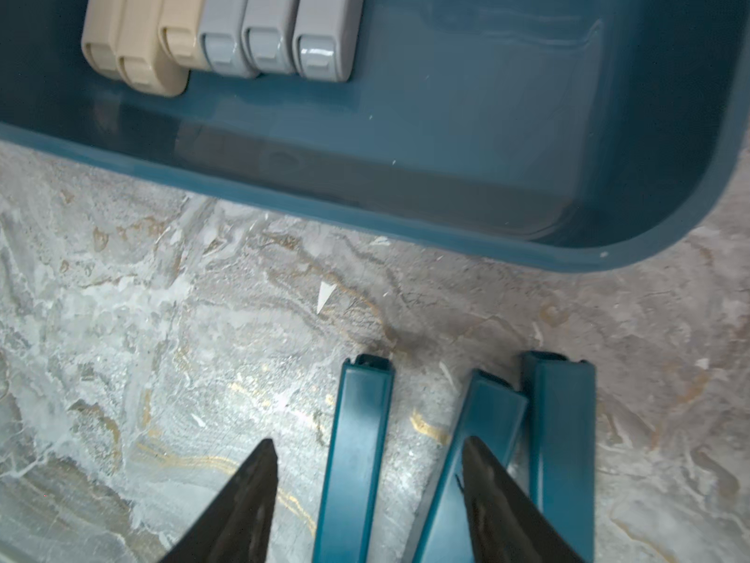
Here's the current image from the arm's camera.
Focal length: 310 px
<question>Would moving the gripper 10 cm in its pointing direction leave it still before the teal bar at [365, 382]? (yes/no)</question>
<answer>no</answer>
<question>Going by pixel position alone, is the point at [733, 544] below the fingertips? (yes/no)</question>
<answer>yes</answer>
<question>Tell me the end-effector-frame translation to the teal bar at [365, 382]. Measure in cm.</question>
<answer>0.4 cm left, 2.6 cm down, 5.7 cm forward</answer>
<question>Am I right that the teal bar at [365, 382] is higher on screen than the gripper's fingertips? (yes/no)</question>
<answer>yes</answer>
